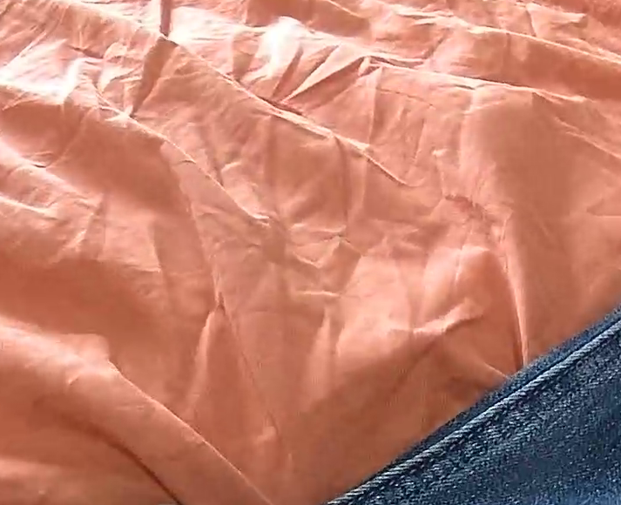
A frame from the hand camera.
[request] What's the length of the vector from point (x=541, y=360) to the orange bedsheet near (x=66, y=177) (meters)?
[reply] Just about 0.174 meters.
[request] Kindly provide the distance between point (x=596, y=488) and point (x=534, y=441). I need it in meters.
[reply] Roughly 0.021 meters in a straight line.
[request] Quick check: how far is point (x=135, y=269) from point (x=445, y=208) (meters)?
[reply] I get 0.110 meters.
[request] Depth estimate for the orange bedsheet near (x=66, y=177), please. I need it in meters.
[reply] I'd estimate 0.230 meters.
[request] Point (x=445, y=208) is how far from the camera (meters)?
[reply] 0.232 meters or so.
